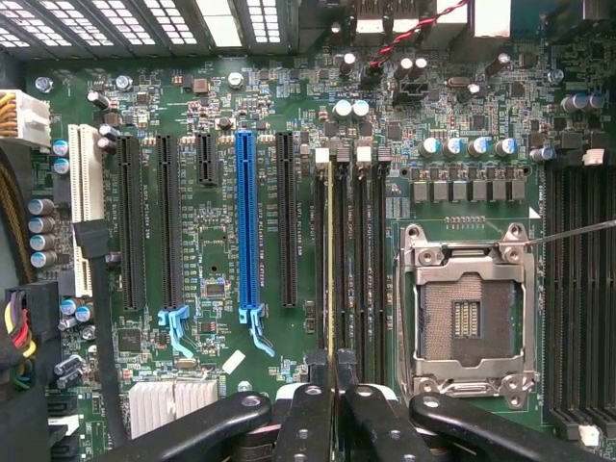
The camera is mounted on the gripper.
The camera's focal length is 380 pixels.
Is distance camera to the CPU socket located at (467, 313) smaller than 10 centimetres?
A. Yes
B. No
B. No
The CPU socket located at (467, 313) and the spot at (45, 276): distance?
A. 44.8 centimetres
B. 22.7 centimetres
B. 22.7 centimetres
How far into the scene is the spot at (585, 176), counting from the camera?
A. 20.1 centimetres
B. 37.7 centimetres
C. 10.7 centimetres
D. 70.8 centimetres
A. 20.1 centimetres
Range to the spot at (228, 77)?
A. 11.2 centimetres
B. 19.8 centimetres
B. 19.8 centimetres
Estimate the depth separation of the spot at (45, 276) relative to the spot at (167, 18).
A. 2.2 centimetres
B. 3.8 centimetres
B. 3.8 centimetres
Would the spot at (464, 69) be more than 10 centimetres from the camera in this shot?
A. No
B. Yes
B. Yes
